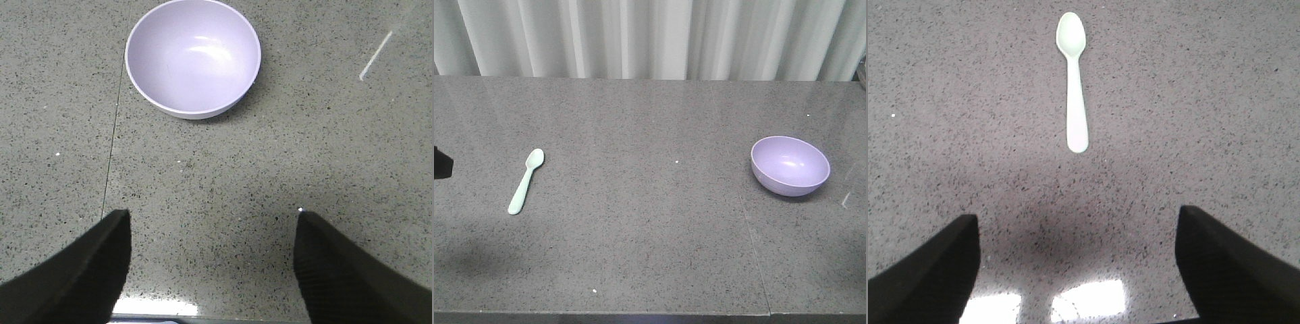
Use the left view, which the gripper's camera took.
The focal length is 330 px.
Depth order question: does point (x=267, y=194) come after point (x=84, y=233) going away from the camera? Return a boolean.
true

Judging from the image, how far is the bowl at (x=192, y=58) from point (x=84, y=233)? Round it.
31 cm

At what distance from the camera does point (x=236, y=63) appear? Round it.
36 cm

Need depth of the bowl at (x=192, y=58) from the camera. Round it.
38 cm

